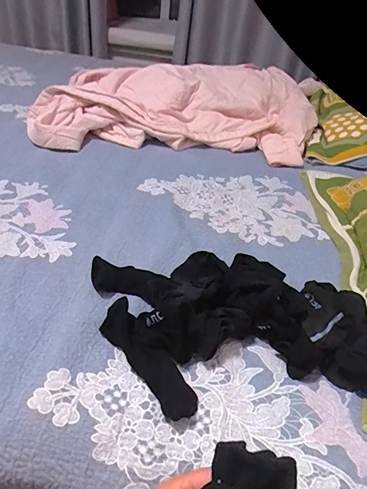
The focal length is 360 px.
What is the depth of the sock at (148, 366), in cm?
50.0
